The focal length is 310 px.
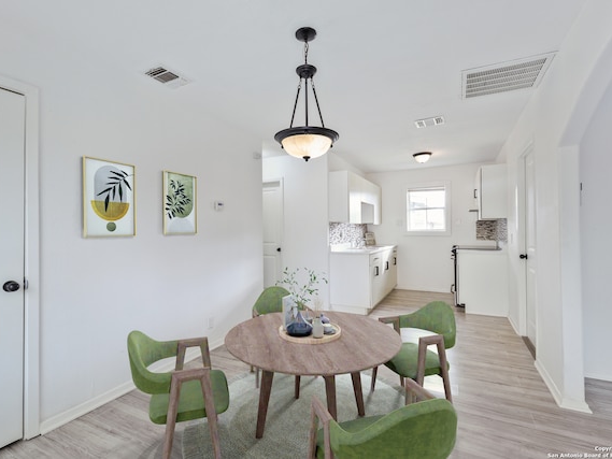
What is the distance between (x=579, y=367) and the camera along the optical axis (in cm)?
223

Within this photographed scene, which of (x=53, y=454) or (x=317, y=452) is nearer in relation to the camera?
(x=317, y=452)

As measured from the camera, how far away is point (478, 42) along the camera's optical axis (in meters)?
2.14

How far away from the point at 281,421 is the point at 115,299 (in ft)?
5.01

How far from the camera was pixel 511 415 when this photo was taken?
217 centimetres

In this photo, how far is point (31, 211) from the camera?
188 cm

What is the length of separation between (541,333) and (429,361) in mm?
1467

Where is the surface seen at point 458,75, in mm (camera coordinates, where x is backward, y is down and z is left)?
(-2590, -1247, -1234)

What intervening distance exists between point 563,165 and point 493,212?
247 centimetres

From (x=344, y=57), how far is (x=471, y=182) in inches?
189

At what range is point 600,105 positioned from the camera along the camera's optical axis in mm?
2583

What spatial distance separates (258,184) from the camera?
163 inches

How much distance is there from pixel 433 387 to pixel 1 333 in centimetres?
296

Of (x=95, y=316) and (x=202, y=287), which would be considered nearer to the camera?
(x=95, y=316)

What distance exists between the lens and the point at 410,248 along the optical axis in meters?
6.58

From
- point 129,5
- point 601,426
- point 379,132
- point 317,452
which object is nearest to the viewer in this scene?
point 317,452

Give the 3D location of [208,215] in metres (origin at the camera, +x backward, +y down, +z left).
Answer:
(-3.30, -0.15, 1.04)

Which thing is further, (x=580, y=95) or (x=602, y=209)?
(x=602, y=209)

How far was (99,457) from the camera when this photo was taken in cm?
174

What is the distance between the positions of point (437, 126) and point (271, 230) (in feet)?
9.25

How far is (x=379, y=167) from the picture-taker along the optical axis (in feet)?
20.5

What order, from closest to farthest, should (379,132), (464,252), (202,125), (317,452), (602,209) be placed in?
(317,452)
(602,209)
(202,125)
(379,132)
(464,252)

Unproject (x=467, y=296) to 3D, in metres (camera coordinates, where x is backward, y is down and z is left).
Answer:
(-4.78, 1.00, -2.40)
